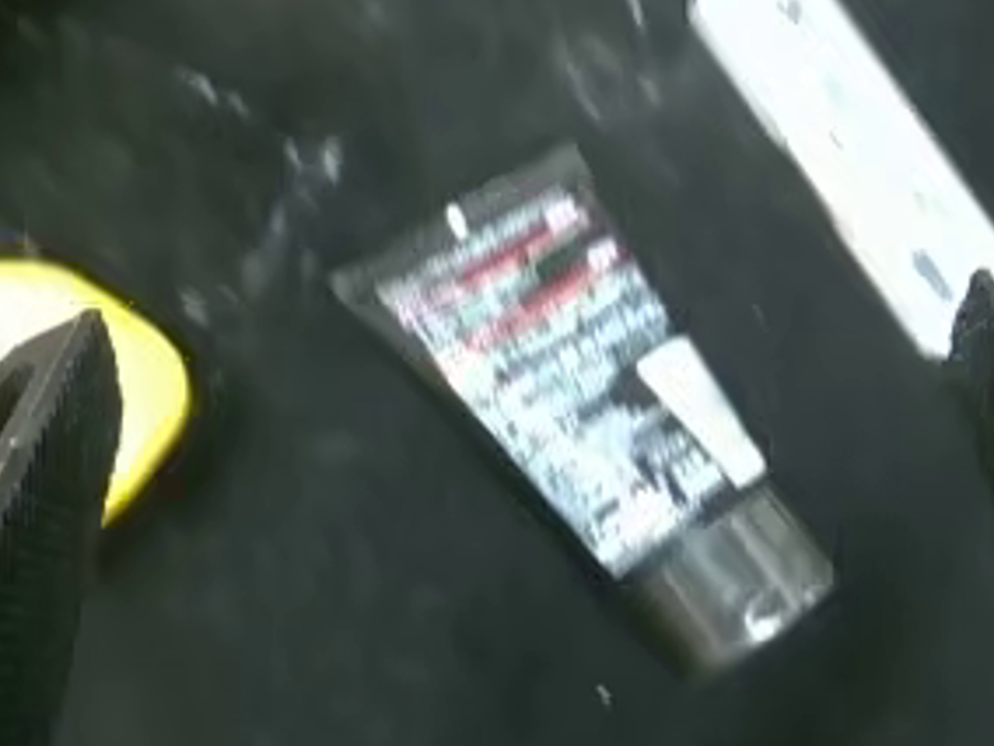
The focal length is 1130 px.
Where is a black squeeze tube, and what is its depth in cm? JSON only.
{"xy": [509, 299], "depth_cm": 28.2}
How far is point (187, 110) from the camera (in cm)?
28.4
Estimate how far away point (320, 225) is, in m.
0.288
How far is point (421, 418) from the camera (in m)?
0.287
